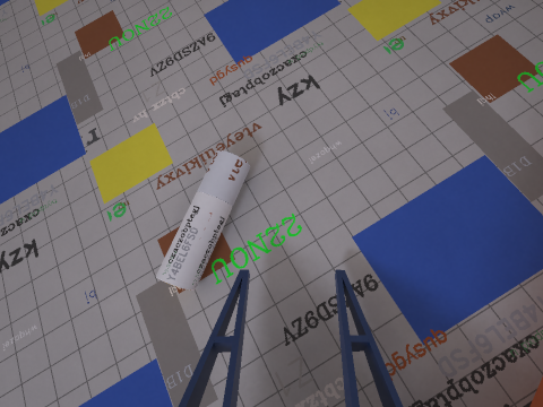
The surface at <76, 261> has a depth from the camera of one hundred seventy-six millimetres.
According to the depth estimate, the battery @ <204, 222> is one hundred forty-four millimetres from the camera.
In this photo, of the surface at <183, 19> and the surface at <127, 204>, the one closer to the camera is the surface at <127, 204>.
